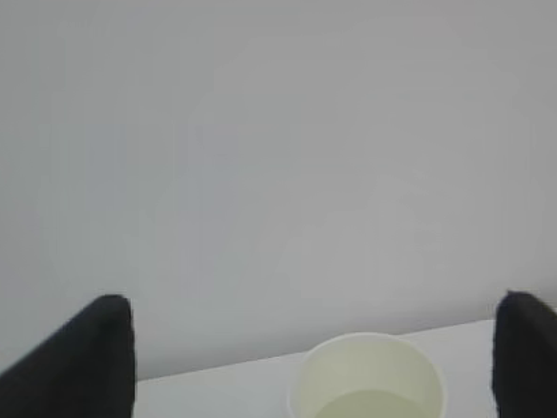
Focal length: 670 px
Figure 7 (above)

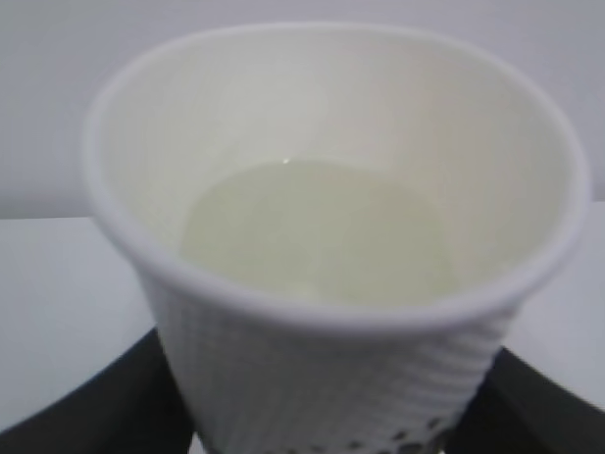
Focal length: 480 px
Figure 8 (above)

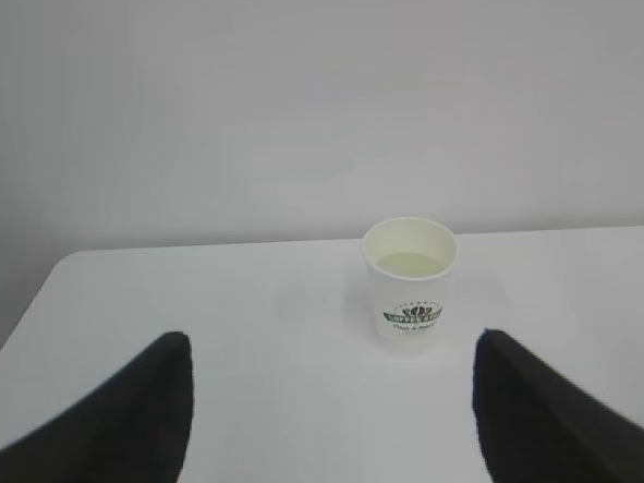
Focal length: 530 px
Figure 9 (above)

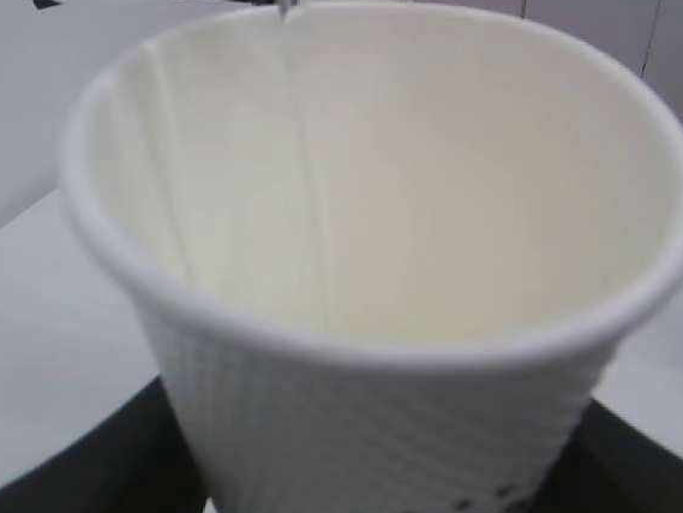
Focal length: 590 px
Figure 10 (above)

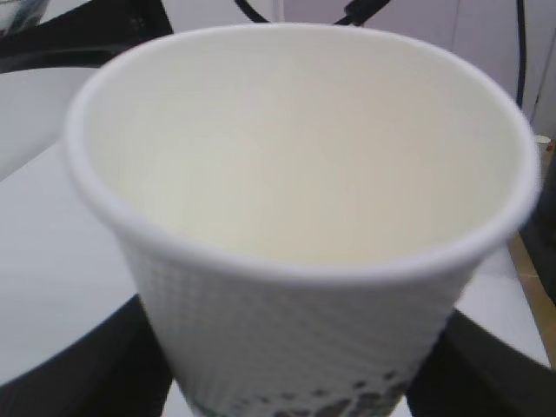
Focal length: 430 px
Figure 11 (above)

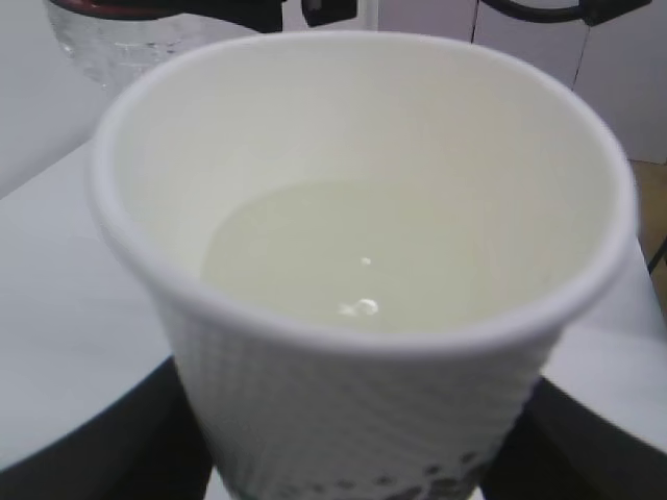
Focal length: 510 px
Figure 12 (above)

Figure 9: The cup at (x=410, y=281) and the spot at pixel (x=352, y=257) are 21.3 centimetres apart.
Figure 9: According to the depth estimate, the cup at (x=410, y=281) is 41.4 centimetres from the camera.
